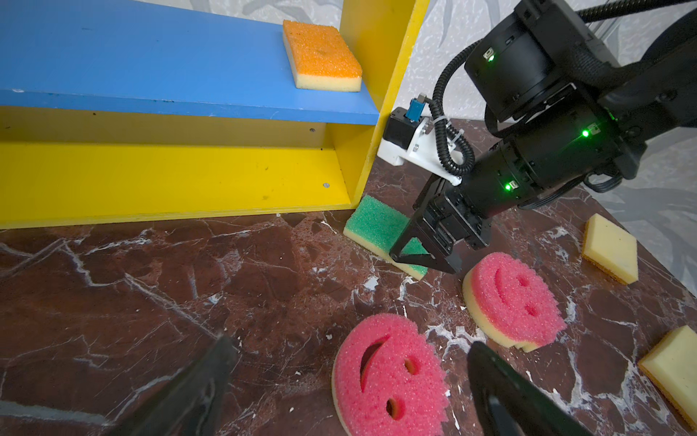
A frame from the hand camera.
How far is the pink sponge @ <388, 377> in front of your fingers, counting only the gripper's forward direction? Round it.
7 cm
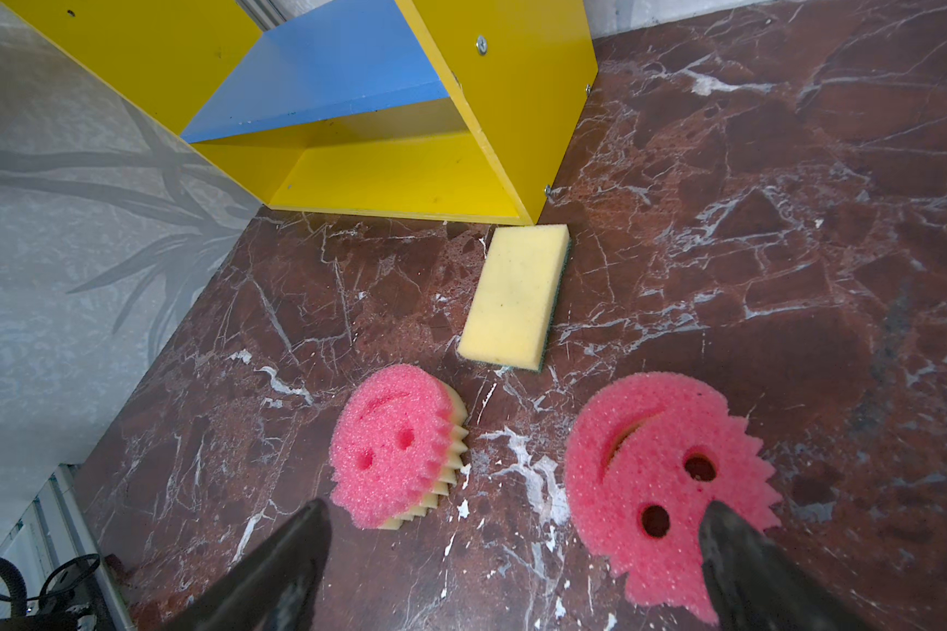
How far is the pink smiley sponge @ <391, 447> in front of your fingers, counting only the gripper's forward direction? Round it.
13 cm
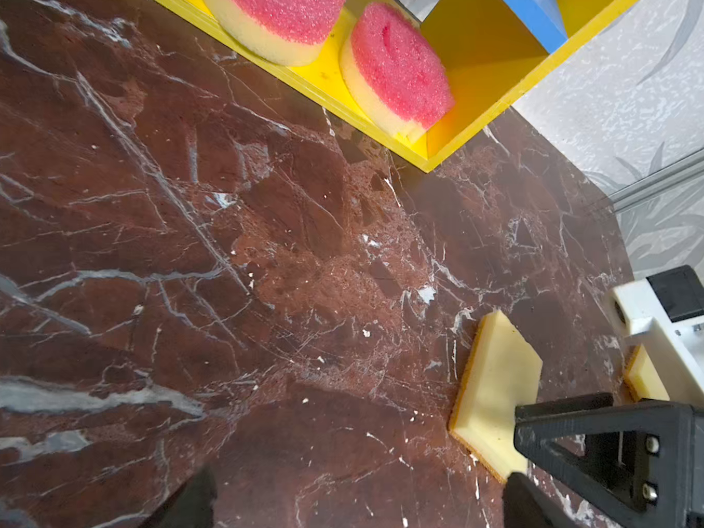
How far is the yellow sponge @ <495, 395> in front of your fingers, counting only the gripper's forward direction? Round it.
15 cm
